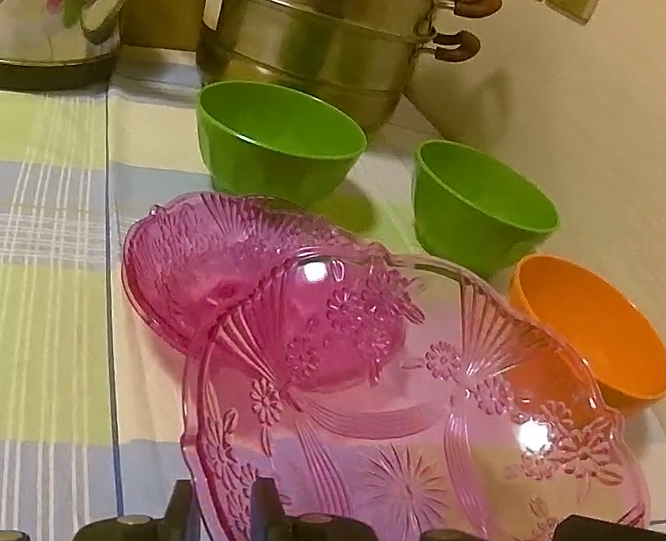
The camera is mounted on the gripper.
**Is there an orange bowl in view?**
yes

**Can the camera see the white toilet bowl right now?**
no

